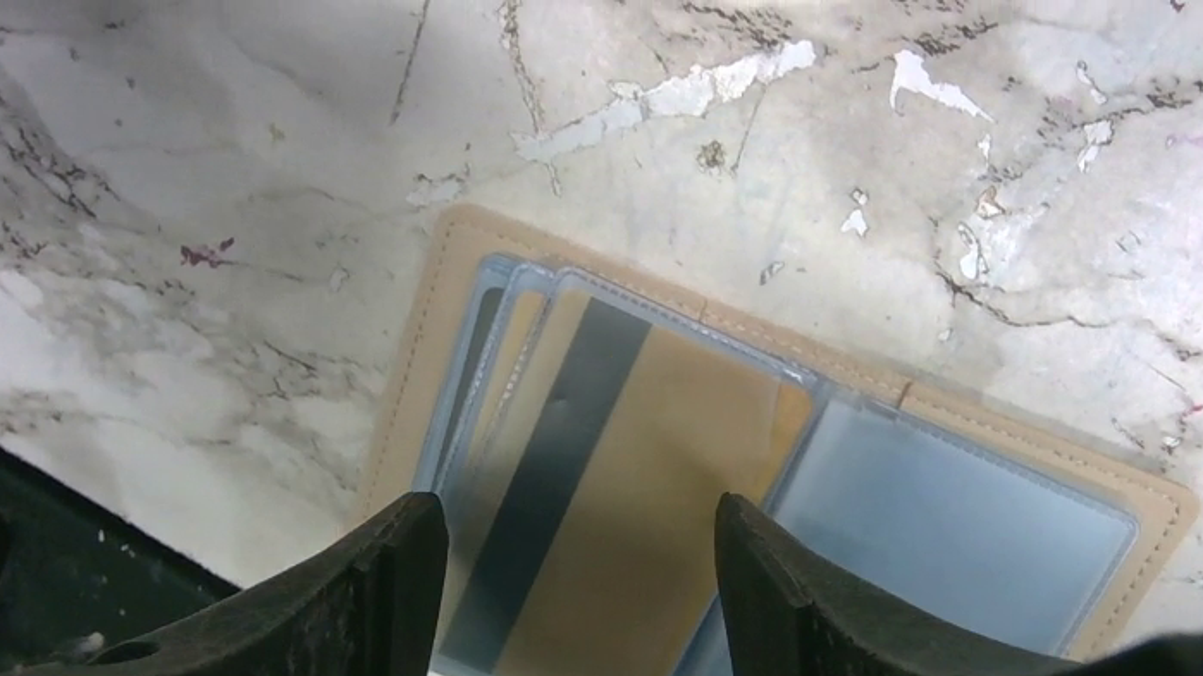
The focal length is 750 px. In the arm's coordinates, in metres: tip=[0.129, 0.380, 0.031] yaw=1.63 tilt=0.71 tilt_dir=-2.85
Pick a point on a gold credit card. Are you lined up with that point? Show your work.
Gold credit card: at (651, 516)
Where the gripper would land if lowered straight down: (589, 495)
Offset right in the picture ≈ 0.014 m
Offset up in the picture ≈ -0.005 m
Picture right, in the arm's axes = (cos(yaw), sin(yaw)) = (cos(1.63), sin(1.63)) = (-0.059, 0.998)
Picture up, in the arm's axes = (-sin(yaw), cos(yaw)) = (-0.998, -0.059)
Move = offset right × picture right + offset up × picture up = 0.014 × (-0.059, 0.998) + (-0.005) × (-0.998, -0.059) = (0.004, 0.014) m
New position = tip + move = (0.129, 0.380) + (0.004, 0.014) = (0.133, 0.394) m
Length of the move = √(0.004² + 0.014²) = 0.015 m
Lined up (within 0.02 m)? 0.015 < 0.02, so yes
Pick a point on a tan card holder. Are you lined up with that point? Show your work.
Tan card holder: at (1147, 497)
Where the gripper would land if lowered straight down: (589, 495)
Offset right in the picture ≈ 0.111 m
Offset up in the picture ≈ 0.001 m
Picture right, in the arm's axes = (cos(yaw), sin(yaw)) = (cos(1.63), sin(1.63)) = (-0.059, 0.998)
Picture up, in the arm's axes = (-sin(yaw), cos(yaw)) = (-0.998, -0.059)
Move = offset right × picture right + offset up × picture up = 0.111 × (-0.059, 0.998) + 0.001 × (-0.998, -0.059) = (-0.008, 0.111) m
New position = tip + move = (0.129, 0.380) + (-0.008, 0.111) = (0.121, 0.491) m
Length of the move = √((-0.008)² + 0.111²) = 0.111 m
Lined up (within 0.02 m)? 0.111 ≥ 0.02, so no
